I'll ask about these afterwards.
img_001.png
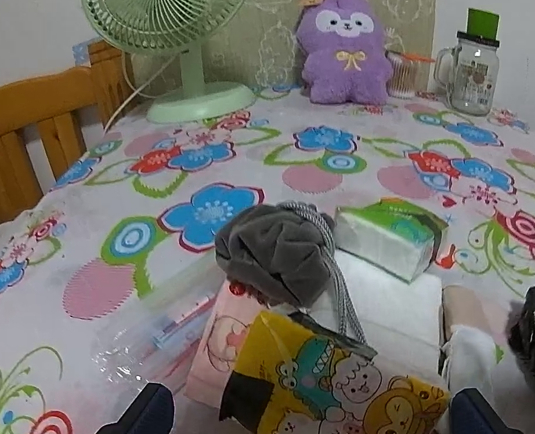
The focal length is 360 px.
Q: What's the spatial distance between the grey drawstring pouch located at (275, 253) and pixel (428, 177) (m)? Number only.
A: 0.224
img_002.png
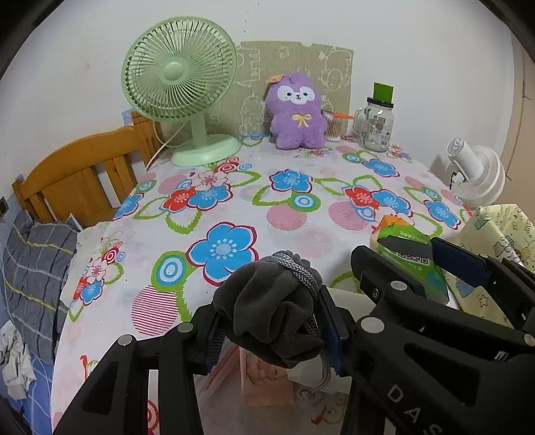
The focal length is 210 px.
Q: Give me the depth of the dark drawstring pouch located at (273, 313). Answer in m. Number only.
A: 0.078
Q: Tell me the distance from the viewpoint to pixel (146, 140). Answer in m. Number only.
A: 0.498
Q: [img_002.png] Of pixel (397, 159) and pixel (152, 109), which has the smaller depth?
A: pixel (152, 109)
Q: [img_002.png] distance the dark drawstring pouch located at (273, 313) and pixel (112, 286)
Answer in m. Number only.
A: 0.226
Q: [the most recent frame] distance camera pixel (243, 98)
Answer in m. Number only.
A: 0.509
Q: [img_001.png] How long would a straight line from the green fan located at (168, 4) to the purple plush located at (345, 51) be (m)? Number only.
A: 0.261
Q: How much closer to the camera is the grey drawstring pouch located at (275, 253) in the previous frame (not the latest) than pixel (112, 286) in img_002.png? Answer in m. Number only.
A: 0.037
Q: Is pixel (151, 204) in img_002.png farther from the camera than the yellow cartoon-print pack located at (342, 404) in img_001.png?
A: Yes
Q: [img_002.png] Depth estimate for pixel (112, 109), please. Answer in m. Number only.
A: 0.445
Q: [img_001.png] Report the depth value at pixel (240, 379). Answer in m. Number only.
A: 0.117
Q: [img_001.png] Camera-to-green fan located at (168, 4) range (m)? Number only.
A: 0.368
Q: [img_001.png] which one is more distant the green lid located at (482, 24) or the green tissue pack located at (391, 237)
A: green lid
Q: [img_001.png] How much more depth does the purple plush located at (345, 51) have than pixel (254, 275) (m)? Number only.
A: 0.327
